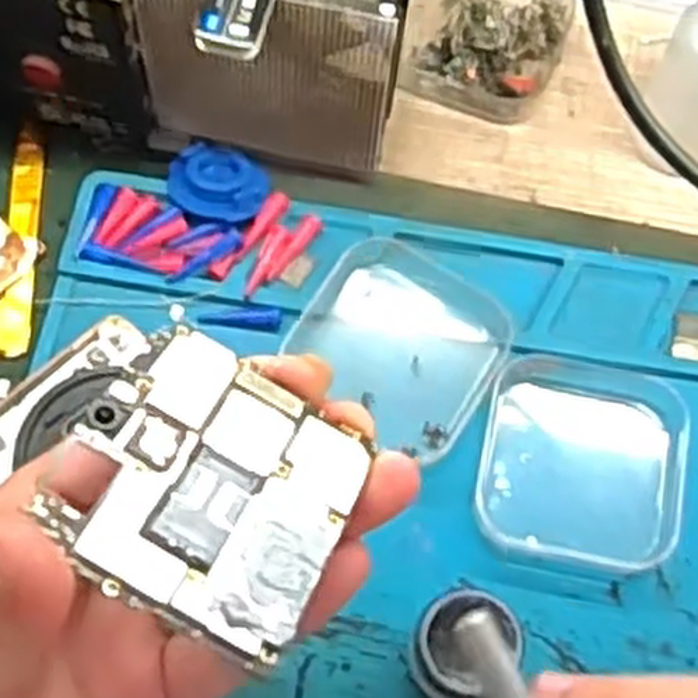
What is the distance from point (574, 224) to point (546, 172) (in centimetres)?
2.3

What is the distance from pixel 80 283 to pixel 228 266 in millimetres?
50

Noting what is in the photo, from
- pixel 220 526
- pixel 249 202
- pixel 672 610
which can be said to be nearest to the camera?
pixel 220 526

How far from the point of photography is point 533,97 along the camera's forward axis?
41.1cm

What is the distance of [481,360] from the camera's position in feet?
1.189

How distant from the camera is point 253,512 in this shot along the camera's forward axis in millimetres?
226

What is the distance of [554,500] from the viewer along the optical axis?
0.352 metres

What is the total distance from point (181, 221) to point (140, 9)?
72mm

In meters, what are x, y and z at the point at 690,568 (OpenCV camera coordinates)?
(0.107, 0.069, 0.343)

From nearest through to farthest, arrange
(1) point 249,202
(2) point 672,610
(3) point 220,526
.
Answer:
(3) point 220,526 → (2) point 672,610 → (1) point 249,202

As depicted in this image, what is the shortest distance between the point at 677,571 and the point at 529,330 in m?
0.090

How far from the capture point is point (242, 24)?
305 millimetres

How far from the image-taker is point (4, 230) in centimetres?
38.1

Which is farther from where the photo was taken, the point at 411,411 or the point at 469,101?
the point at 469,101

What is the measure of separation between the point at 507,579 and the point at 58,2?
21.9cm

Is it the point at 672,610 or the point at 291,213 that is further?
the point at 291,213

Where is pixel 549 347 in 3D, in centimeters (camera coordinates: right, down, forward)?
(6.6, 0.0, 36.4)

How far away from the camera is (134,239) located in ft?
1.234

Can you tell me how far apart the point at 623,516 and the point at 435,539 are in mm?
60

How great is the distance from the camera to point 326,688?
327mm

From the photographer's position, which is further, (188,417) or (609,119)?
(609,119)

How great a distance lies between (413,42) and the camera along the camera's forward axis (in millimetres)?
421

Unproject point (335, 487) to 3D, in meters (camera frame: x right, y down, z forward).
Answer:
(-0.003, 0.030, 0.239)
